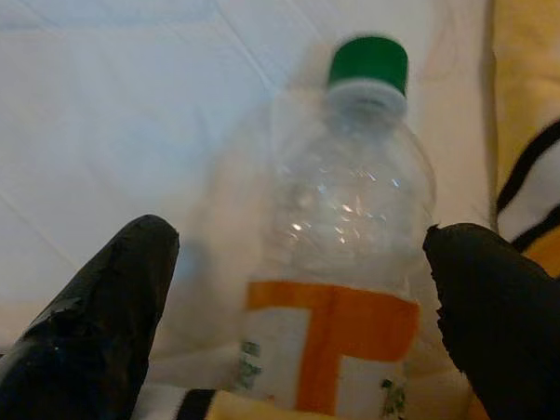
Input: How far back from the lens is the spot at pixel x=97, y=85? A rough figure will do. Write numbers in words.
Output: Twelve centimetres.
Input: which one is more distant the spot at pixel x=470, y=16 or the spot at pixel x=235, y=408
Output: The spot at pixel x=470, y=16.
Input: Looking at this photo, what's the depth of the spot at pixel x=74, y=331? A rough figure will do. Write numbers in words.
Output: Six centimetres.
Input: Depth estimate for the spot at pixel x=144, y=261, please. A rough figure will do. Write numbers in words.
Output: Eight centimetres.
Input: What's the depth of the spot at pixel x=180, y=233 in this frame? A rough figure will do. Write numbers in words.
Output: Twelve centimetres.
Input: Range to the spot at pixel x=19, y=76? A rough figure will do. Write numbers in words.
Output: Twelve centimetres.
